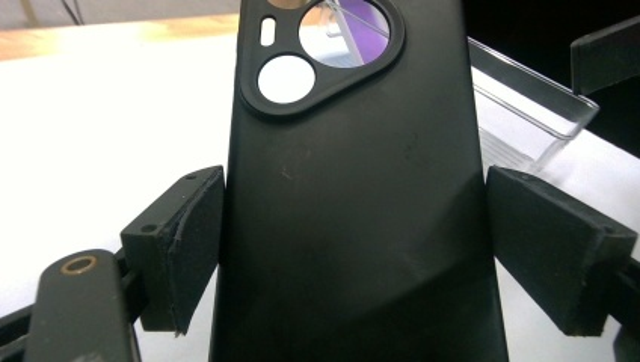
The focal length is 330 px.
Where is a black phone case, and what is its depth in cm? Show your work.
Pixel: (356, 276)
Edge pixels: (228, 180), (482, 180)
Apparent size = 482 - 228 = 254 px
Actual size ~ 7.5 cm
Depth = focal length * actual size / apparent size = 330 * 7.5 / 254 = 9.7 cm
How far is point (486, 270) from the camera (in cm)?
9.0
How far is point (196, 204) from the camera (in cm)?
7.8
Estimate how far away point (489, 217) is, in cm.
9.4
